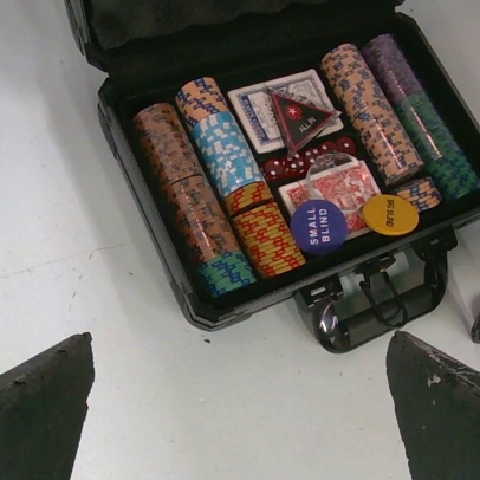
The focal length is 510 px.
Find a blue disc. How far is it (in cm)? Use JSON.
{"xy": [318, 225], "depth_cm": 42.0}
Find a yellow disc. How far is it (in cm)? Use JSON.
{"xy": [391, 215], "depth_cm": 43.3}
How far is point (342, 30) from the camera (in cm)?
47.2
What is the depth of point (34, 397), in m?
0.108
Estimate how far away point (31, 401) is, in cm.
10.6
